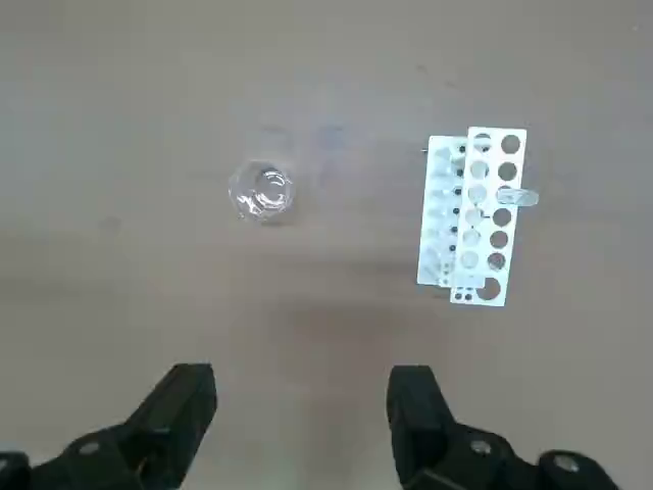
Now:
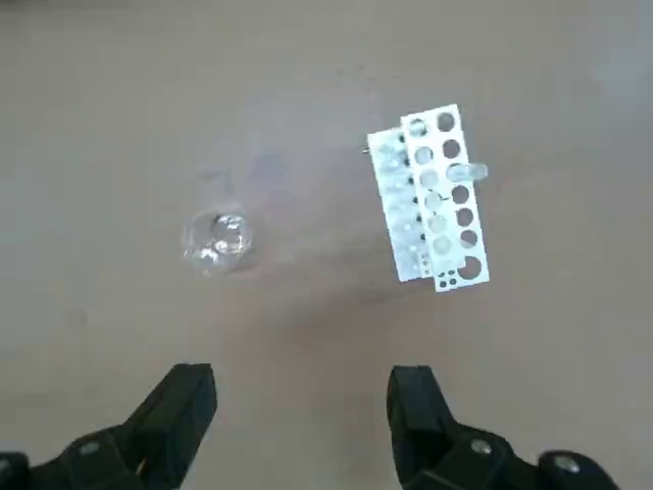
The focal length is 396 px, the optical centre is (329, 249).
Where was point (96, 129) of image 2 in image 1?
[182, 55]
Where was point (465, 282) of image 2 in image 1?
[480, 301]
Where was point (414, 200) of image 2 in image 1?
[455, 210]
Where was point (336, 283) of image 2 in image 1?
[356, 265]
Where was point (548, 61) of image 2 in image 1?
[629, 117]
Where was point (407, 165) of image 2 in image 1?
[459, 176]
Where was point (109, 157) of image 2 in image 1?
[186, 85]
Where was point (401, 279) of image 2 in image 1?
[418, 282]
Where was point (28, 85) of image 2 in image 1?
out of view
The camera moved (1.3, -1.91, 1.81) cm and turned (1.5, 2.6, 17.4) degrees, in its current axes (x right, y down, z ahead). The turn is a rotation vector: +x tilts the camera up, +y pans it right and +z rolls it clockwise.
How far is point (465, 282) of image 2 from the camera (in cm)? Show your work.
Match in image 1: (480, 301)
Lens distortion: small
With the camera's turn undone = (480, 301) rotated by (-1.5, -2.6, -17.4) degrees = (470, 266)
Shift in y = 266 - 282 = -16 px
Pixels from centre = 266 - 249 = 17 px
Depth = (focal length * move down - pixels from centre * move ahead) / shift = (396 * (-1.91) - 17 * 1.81) / (-16) = (-756.36 - 30.77) / (-16) = -787.13 / (-16) = 49.2 cm
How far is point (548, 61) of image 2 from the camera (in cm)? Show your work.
Match in image 1: (629, 117)
Lens distortion: small
With the camera's turn undone = (629, 117) rotated by (-1.5, -2.6, -17.4) degrees = (550, 55)
Shift in y = 55 - 61 = -6 px, too small to triangulate
Estimated depth: about 55.8 cm
